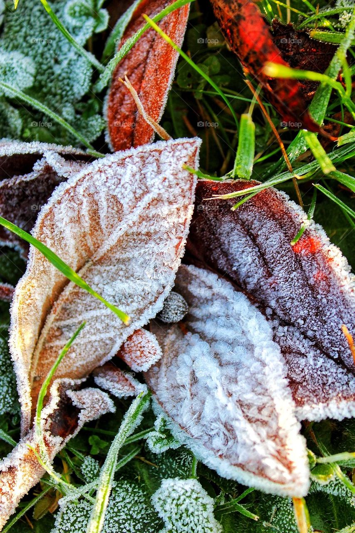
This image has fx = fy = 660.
Operator: What's the distance from my viewpoint to the dark red leaf seen at (285, 287)?
Robot: 14.9 centimeters.
Operator: What's the distance from my viewpoint to the green grass blade seen at (50, 378)?
Robot: 14.8 centimeters.
Operator: What's the distance from my viewpoint to the round seed pod?
Robot: 15.8 centimeters.
